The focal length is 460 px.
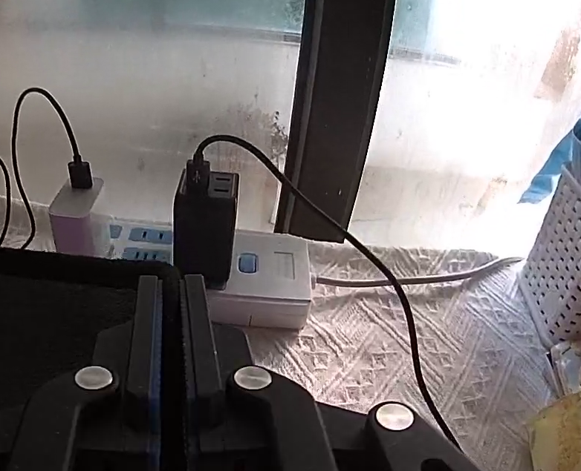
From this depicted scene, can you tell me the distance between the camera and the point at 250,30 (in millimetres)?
411

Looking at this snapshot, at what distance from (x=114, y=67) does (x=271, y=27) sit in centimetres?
16.7

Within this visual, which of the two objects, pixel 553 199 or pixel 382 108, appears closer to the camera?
pixel 553 199

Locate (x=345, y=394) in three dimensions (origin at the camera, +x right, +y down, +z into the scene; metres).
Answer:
(0.039, 0.101, 0.281)

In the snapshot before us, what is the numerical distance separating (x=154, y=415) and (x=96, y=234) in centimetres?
22.5

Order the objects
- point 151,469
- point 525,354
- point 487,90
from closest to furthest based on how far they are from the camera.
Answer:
1. point 151,469
2. point 525,354
3. point 487,90

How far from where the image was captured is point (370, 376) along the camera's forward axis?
294 mm

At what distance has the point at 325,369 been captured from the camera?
11.58 inches

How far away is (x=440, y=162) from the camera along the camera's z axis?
0.48 meters

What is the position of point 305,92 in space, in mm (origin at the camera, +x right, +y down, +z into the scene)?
(18, -135, 425)

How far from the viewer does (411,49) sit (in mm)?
403

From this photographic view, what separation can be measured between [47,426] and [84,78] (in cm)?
44.7

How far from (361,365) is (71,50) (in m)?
0.40

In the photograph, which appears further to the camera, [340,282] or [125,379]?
[340,282]

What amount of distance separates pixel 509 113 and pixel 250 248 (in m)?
0.33

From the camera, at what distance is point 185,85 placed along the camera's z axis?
1.453 ft

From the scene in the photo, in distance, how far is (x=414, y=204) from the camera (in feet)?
1.67

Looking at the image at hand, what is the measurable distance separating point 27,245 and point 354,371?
0.26 m

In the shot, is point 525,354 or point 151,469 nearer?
point 151,469

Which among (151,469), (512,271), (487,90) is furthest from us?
(487,90)

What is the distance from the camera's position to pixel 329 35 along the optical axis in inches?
14.61

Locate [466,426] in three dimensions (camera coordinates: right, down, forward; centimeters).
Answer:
(12.1, 12.5, 26.7)

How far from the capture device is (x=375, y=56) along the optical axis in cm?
38.5
